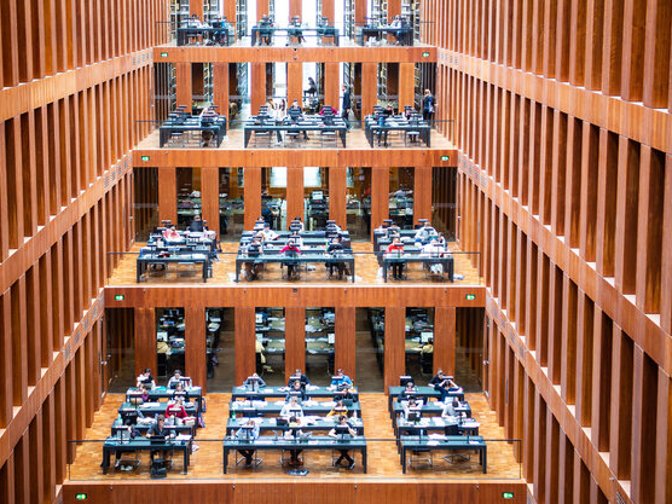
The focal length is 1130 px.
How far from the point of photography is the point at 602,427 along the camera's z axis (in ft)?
63.1

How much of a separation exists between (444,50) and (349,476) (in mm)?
18409

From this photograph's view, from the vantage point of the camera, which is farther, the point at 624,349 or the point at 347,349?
the point at 347,349

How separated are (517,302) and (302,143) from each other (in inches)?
517

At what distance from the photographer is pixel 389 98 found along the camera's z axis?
44.0 metres

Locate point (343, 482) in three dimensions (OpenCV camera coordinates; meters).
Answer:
(0.17, 4.99, 24.47)

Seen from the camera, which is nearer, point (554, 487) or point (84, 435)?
point (554, 487)

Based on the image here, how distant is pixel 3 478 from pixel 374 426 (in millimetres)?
11318

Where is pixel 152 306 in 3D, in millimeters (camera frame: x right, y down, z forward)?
(-5071, 1506, 31175)

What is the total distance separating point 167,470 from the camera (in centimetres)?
2453

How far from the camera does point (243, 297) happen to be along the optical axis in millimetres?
31275

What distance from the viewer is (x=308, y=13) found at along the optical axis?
45864 millimetres

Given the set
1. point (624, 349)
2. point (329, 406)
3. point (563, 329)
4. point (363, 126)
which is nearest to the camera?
point (624, 349)

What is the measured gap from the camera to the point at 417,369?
3288cm

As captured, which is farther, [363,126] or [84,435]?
[363,126]

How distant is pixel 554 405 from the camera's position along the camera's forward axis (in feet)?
73.2

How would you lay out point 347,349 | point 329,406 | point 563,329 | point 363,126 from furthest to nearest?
1. point 363,126
2. point 347,349
3. point 329,406
4. point 563,329

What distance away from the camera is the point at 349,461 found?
25040 mm

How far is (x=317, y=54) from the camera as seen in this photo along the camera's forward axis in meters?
42.2

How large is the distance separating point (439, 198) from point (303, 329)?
8331 millimetres

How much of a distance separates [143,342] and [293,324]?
14.1ft

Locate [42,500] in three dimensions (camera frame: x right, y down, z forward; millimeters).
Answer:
(-5970, 5074, 22859)

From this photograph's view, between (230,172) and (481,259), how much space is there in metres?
10.6
